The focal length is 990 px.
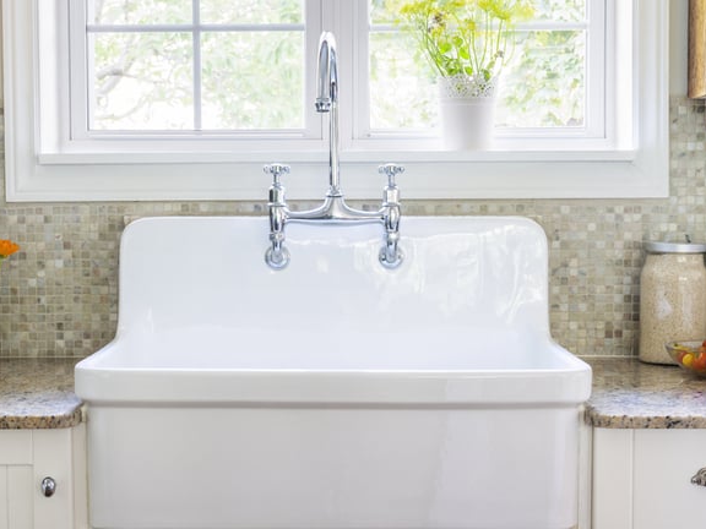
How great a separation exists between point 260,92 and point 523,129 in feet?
1.98

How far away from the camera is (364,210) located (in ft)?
6.95

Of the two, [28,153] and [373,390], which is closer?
[373,390]

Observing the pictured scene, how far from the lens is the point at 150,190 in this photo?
2111 millimetres

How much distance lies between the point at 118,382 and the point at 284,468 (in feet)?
0.98

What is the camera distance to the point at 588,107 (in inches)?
88.5

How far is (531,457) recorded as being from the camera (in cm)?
159

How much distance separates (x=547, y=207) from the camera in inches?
83.8

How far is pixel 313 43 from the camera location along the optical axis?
222cm

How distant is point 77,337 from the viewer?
213cm

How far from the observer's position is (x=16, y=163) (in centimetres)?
210

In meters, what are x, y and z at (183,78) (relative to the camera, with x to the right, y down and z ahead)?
(-0.39, -0.42, 2.25)

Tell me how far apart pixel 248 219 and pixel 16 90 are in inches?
22.6

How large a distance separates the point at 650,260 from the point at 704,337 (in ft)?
0.62

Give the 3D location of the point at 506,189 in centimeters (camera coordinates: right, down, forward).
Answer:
(33, -16, 212)

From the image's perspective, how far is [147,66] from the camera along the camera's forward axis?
2.25 metres

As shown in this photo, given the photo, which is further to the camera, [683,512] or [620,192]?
[620,192]

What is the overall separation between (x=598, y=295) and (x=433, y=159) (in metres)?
0.46

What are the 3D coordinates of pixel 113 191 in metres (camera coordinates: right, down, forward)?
(-0.51, -0.16, 2.11)

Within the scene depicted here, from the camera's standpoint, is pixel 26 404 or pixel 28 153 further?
pixel 28 153

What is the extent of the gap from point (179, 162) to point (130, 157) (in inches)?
4.1
